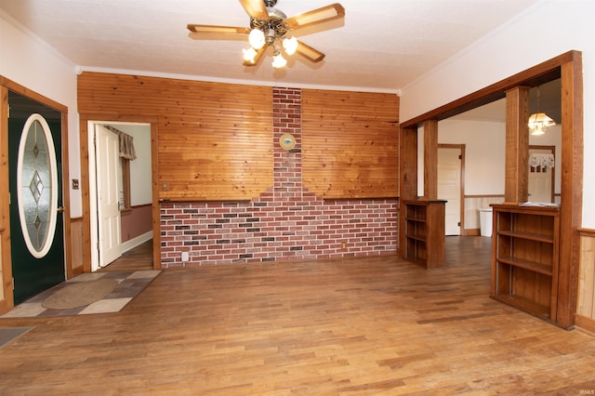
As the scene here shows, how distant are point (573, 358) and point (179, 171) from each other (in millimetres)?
4467

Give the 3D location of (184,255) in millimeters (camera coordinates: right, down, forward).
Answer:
(-1684, 853, 4023)

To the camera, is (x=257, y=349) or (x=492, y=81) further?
(x=492, y=81)

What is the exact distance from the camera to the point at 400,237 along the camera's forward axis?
183 inches

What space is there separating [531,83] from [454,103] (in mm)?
885

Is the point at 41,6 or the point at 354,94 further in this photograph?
the point at 354,94

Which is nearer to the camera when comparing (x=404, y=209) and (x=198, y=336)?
(x=198, y=336)

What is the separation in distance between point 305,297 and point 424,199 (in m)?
2.48

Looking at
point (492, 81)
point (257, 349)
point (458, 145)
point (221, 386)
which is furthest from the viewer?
point (458, 145)

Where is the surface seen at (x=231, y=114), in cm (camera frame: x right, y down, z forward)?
(-100, -127, 412)

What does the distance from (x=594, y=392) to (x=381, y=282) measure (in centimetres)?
194

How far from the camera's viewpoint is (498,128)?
6535 mm

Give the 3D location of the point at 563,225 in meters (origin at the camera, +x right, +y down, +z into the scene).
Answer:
(2.19, 0.23, 2.22)

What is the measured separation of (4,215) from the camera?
2602 millimetres

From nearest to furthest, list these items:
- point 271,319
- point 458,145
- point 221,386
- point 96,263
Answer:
point 221,386 < point 271,319 < point 96,263 < point 458,145

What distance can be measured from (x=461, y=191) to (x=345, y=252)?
3.75m

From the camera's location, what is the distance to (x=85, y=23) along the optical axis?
8.95 feet

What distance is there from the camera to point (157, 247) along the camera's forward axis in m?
3.98

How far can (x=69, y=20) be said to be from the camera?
2.69 m

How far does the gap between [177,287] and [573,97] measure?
4.26m

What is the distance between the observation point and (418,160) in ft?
15.5

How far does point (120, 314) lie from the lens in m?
2.54

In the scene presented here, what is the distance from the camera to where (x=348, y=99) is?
175 inches
